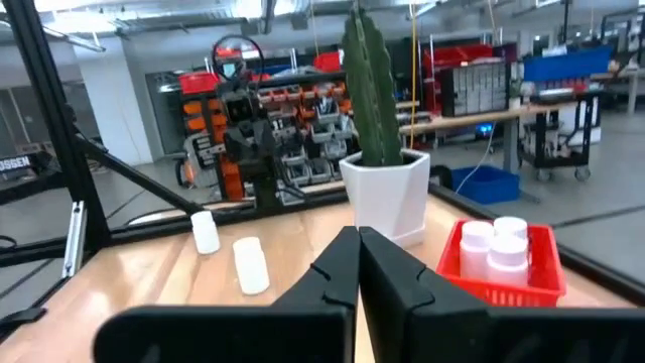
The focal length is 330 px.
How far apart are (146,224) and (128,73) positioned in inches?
202.67

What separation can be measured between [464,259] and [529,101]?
297.1cm

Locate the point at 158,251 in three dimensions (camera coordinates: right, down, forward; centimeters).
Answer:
(-31.7, 13.1, 62.3)

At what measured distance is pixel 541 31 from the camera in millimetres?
4705

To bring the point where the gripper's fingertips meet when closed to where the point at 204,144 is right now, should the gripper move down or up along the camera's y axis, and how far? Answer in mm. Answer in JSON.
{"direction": "up", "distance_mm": 86}

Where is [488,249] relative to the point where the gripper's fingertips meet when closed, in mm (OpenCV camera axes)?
(172, 55, 252)

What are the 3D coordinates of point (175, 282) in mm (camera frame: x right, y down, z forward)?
(-228, 153, 500)

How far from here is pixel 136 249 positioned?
64.2 cm

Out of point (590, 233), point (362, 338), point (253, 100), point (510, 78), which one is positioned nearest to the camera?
point (362, 338)

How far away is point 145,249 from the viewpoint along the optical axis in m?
0.636

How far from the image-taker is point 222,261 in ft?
1.800

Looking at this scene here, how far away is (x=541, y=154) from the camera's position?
2972 millimetres

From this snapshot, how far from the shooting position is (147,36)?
4.806 meters

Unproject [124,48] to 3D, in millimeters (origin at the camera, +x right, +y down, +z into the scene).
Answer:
(-2962, -1991, 4801)

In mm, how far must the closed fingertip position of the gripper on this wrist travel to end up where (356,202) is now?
408

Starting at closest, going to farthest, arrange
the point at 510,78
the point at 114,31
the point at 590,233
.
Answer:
1. the point at 590,233
2. the point at 510,78
3. the point at 114,31

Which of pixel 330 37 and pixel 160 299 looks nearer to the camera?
pixel 160 299

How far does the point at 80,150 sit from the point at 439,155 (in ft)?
12.550

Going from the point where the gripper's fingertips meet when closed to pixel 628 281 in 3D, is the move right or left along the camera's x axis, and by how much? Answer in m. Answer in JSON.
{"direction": "right", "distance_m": 0.310}

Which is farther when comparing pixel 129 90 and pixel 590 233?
pixel 129 90

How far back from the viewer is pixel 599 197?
2534mm

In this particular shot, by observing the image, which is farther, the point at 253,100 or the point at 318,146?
the point at 318,146

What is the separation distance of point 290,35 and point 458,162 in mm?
3028

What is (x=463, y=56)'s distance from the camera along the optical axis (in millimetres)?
3816

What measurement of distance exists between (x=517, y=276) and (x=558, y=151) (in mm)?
3320

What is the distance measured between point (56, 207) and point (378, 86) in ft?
14.929

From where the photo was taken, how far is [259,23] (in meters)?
4.911
